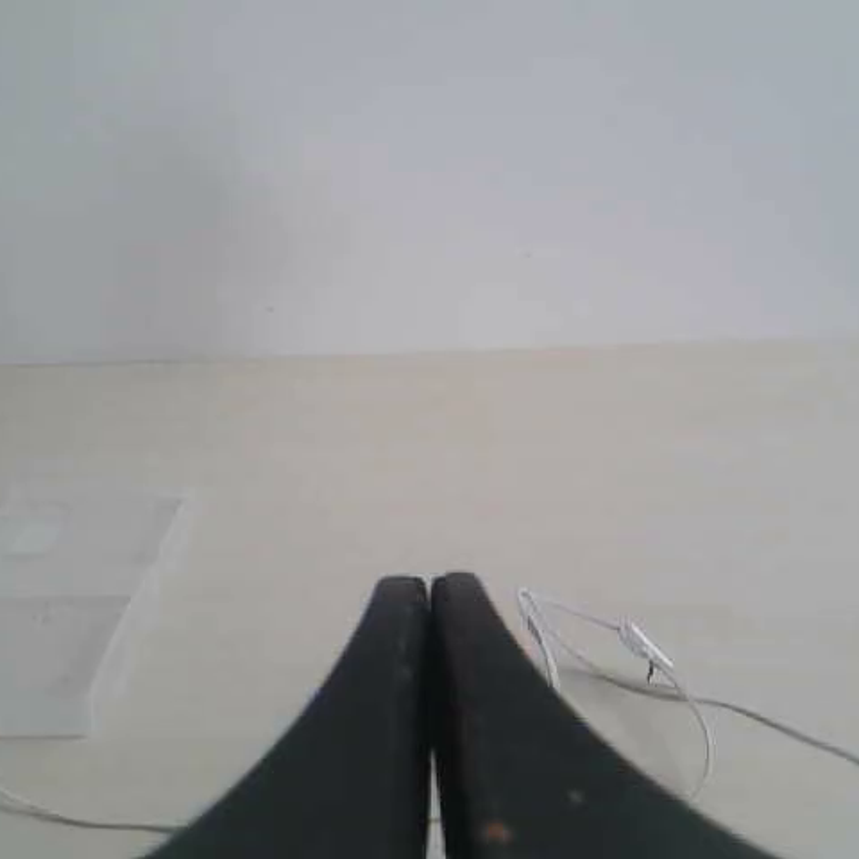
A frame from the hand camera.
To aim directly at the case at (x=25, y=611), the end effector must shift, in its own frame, down.
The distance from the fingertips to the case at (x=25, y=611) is 0.39 m.
